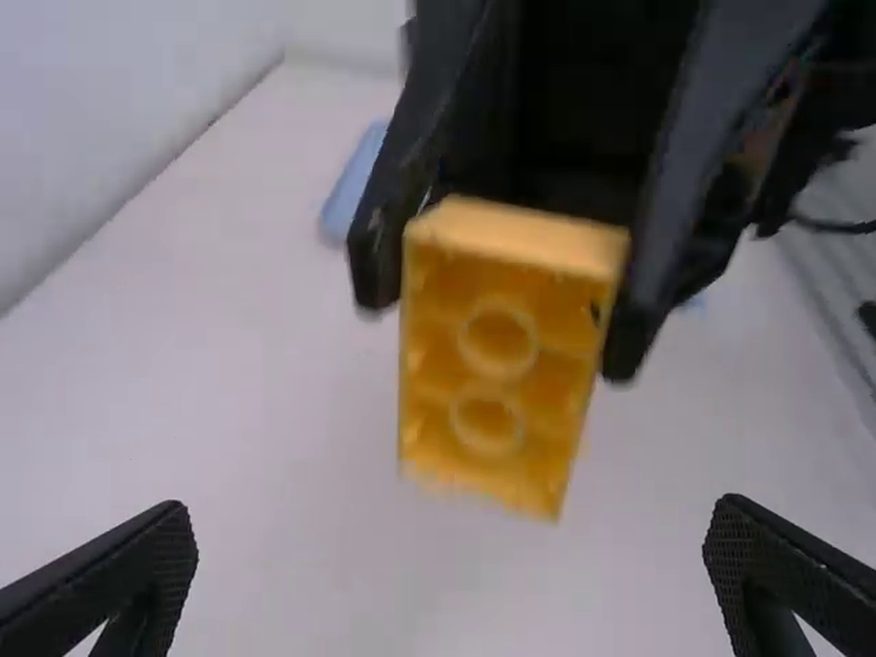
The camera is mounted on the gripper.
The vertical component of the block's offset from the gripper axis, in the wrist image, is 3.7 cm up.
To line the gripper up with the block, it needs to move 0.6 cm to the right.
